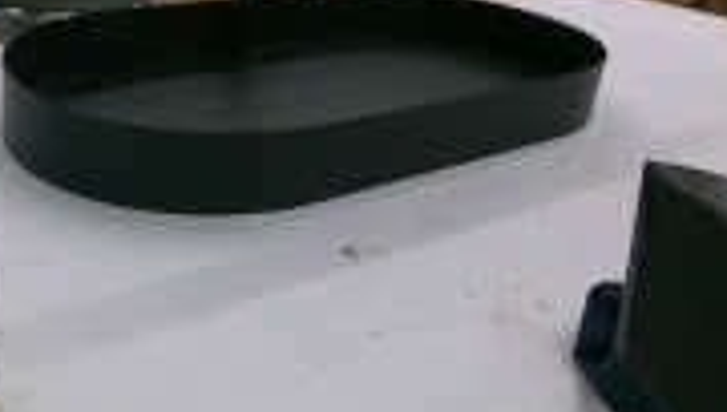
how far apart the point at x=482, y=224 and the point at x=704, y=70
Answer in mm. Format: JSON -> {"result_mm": 288}
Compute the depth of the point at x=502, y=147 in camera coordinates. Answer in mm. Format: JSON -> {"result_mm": 377}
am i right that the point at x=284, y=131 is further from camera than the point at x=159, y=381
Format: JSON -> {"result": true}
